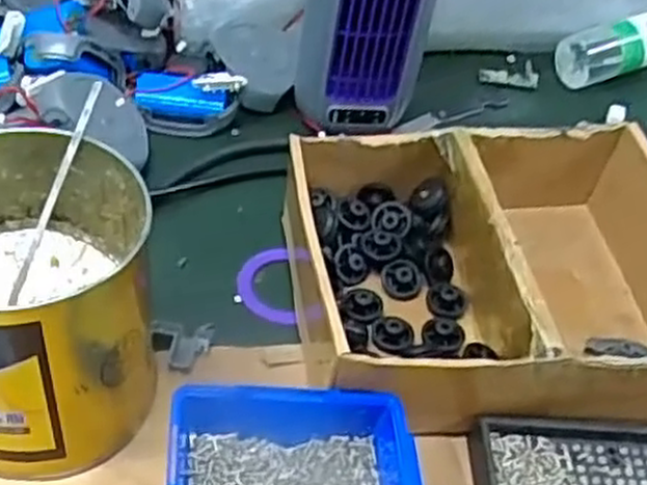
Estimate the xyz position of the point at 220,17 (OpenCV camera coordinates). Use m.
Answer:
(-0.080, -0.174, 0.646)

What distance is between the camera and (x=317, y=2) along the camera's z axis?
22.02 inches

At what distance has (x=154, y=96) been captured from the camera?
0.591m

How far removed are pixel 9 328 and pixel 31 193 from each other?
0.093 m

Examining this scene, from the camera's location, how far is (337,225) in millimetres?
504

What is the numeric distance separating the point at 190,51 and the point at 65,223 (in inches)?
9.51

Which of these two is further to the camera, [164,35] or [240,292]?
[164,35]

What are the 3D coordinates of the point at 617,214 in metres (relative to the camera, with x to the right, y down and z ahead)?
(0.176, -0.016, 0.540)

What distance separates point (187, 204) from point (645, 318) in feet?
0.930

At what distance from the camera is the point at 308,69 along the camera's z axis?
59.3 centimetres

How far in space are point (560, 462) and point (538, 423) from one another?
0.021 metres

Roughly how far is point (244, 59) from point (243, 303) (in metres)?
0.211

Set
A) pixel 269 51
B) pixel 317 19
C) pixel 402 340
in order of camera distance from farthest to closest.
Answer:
1. pixel 269 51
2. pixel 317 19
3. pixel 402 340

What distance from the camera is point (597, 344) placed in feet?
1.586

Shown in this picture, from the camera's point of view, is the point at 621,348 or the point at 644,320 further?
the point at 644,320

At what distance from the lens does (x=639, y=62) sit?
68.0 cm

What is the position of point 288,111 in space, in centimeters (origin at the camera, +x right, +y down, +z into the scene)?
(-2.7, -9.6, 61.8)

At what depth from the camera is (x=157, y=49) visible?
0.626 m

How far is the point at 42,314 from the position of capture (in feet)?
1.160

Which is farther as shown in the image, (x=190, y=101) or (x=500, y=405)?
(x=190, y=101)

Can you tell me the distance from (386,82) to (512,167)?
109 millimetres

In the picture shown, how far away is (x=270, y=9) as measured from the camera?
65.0cm

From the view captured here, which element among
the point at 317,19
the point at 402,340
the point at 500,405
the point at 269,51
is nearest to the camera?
the point at 500,405
